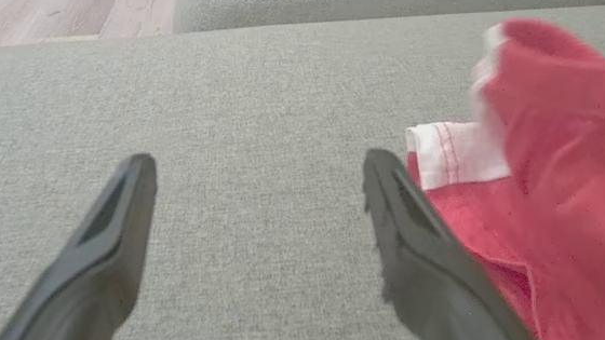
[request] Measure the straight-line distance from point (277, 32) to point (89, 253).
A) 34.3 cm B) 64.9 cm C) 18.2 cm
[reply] A) 34.3 cm
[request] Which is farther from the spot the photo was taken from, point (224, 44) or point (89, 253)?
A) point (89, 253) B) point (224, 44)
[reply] B) point (224, 44)
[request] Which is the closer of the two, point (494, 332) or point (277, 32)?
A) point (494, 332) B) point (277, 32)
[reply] A) point (494, 332)
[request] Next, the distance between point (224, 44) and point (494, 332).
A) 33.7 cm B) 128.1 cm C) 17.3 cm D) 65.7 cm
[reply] A) 33.7 cm
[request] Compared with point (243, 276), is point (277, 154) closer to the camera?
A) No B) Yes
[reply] A) No
